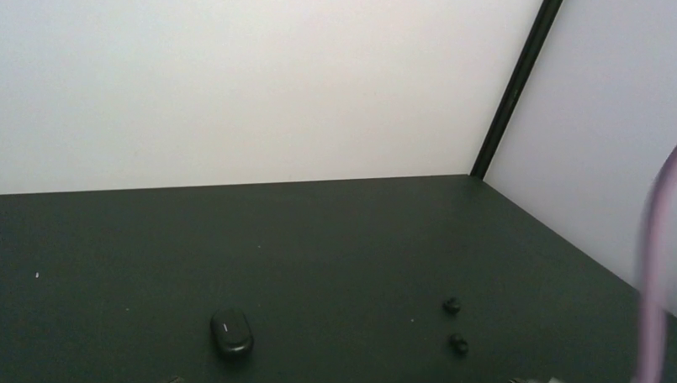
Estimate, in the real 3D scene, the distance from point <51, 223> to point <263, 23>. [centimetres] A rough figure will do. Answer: 44 cm
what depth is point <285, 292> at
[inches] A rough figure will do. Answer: 19 in
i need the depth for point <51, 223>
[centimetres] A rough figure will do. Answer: 52 cm
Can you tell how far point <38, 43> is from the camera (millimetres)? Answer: 500 mm
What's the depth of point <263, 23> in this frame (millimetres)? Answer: 604 mm
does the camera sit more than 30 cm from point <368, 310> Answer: Yes
